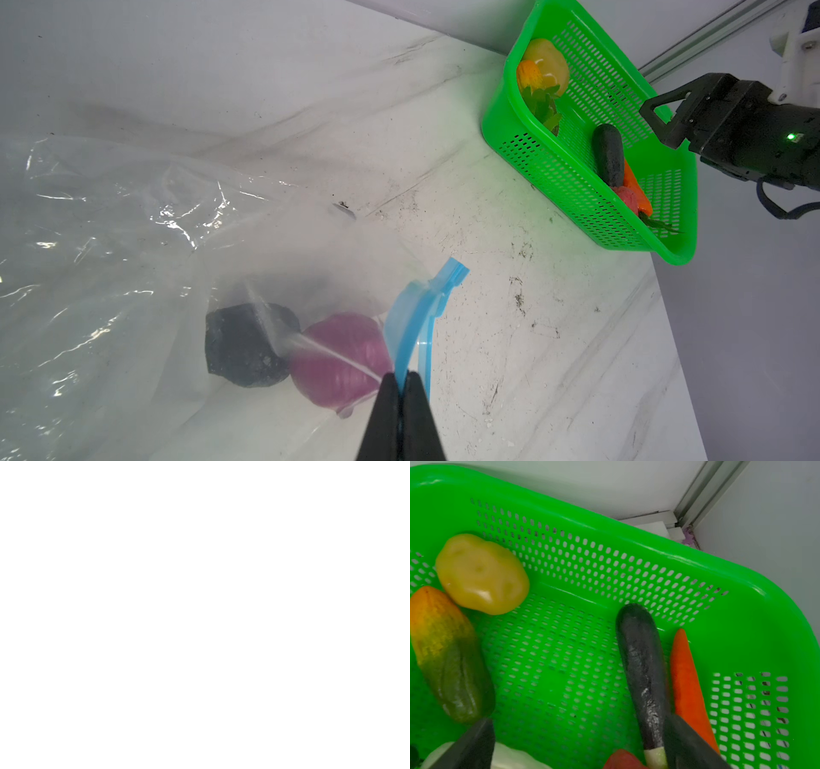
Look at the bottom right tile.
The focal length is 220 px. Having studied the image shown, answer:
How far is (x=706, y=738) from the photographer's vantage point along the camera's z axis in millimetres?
218

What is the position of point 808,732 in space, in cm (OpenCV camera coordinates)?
(13.0, 7.4, 18.4)

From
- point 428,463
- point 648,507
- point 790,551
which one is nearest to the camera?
point 428,463

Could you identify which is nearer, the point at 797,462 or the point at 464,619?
the point at 464,619

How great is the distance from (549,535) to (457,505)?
9.2 cm

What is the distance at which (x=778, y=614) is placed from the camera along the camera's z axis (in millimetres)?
206

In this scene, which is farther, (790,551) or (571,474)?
(790,551)

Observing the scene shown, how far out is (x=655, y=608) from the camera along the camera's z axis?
9.92 inches

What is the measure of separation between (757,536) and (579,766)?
12.31 inches

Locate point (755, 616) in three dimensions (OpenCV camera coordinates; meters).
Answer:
(0.116, 0.001, 0.213)

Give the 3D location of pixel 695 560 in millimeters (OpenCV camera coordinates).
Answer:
(66, -43, 201)

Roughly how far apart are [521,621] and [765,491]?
306 millimetres

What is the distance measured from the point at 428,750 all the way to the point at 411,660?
0.267ft

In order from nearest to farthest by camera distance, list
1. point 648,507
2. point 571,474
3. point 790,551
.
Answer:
point 571,474
point 790,551
point 648,507

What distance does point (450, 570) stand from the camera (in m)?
0.18

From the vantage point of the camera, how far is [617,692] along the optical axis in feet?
0.80

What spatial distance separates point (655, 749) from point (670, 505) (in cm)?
30.6

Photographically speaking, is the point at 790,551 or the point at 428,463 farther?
the point at 790,551

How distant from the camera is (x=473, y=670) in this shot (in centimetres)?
17.5

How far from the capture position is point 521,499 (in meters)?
0.17

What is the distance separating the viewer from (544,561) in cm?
22.2

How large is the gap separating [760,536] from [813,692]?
0.17 m

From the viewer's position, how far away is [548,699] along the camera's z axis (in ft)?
0.73
